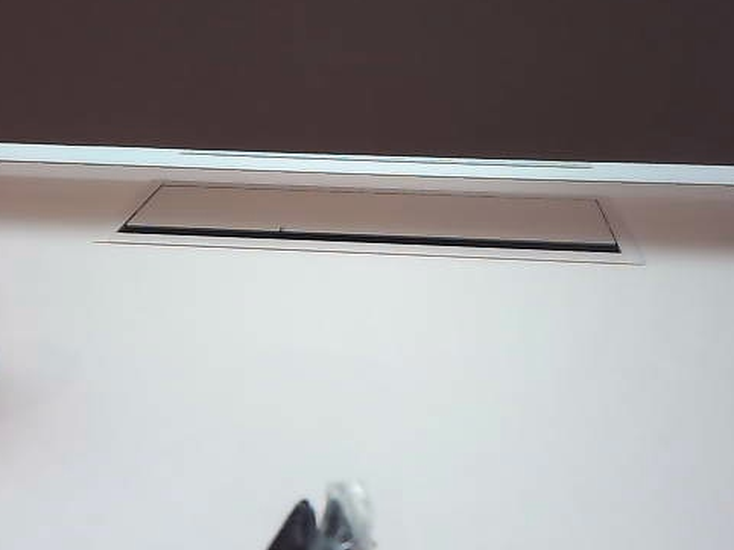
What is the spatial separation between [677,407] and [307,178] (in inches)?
14.66

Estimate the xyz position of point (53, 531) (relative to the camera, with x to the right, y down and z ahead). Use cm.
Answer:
(-12.6, 10.3, 29.0)

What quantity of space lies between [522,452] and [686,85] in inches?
14.86

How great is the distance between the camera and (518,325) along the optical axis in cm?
41.4

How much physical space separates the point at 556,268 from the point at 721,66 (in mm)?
232

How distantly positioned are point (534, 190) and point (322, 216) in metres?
0.186

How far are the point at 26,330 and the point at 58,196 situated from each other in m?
0.202

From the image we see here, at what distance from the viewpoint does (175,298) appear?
0.443 meters

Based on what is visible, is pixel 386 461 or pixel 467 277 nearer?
pixel 386 461

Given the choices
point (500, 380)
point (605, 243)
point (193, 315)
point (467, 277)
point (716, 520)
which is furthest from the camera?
point (605, 243)

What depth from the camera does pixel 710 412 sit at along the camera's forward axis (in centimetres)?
34.7

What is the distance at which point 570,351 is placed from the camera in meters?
0.391

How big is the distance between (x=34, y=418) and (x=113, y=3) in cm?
36.1

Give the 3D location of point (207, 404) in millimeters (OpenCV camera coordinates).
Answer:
(-80, 65, 355)

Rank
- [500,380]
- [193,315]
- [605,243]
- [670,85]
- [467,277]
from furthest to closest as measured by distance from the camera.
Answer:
[670,85], [605,243], [467,277], [193,315], [500,380]

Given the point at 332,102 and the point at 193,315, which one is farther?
the point at 332,102

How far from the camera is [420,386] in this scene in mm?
366

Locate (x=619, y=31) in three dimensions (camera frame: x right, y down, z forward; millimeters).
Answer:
(199, -193, 534)

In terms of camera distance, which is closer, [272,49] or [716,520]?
[716,520]

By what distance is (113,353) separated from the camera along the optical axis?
0.395 metres

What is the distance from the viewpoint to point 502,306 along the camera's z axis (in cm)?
43.3

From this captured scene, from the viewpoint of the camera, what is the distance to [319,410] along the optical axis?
0.351 m

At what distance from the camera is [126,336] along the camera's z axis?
409 mm
